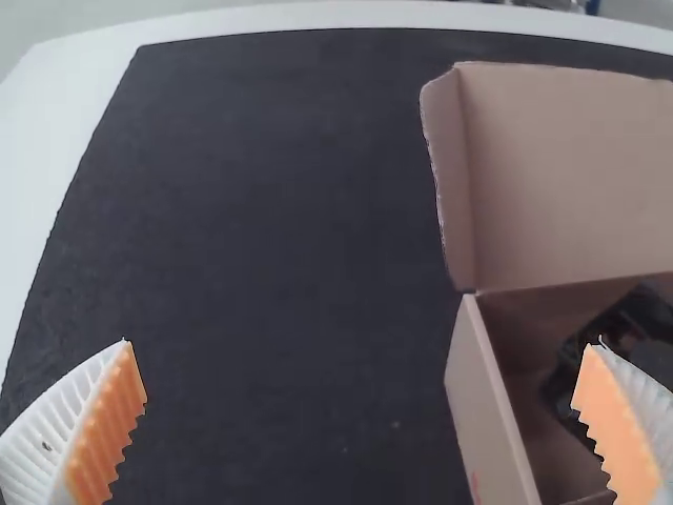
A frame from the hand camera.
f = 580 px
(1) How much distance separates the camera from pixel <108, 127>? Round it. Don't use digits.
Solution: fifty-seven centimetres
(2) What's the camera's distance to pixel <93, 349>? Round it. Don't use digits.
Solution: thirty-seven centimetres
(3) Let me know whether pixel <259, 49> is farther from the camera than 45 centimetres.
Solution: yes
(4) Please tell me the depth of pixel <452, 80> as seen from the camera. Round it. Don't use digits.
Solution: twenty-nine centimetres
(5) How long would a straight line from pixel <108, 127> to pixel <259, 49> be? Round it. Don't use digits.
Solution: twenty-three centimetres
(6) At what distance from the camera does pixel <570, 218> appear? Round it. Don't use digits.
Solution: thirty-one centimetres
